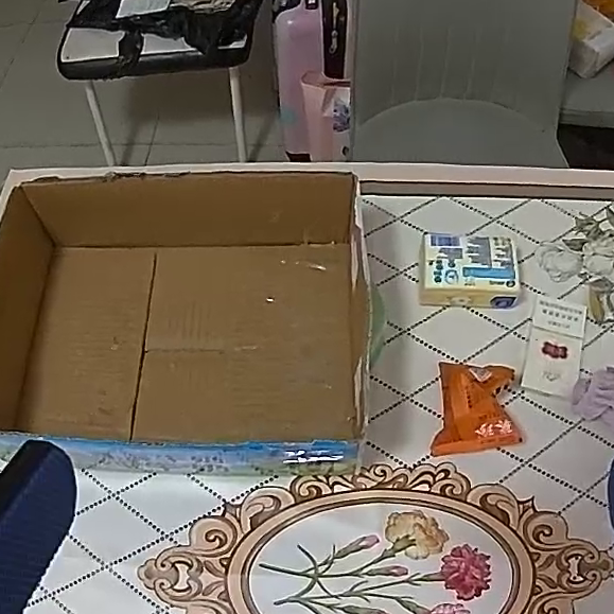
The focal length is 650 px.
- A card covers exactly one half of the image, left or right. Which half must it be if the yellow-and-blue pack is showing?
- Left.
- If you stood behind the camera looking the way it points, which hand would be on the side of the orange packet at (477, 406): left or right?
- Right.
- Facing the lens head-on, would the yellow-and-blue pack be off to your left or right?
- Left.
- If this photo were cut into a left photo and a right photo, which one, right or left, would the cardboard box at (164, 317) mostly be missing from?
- Right.
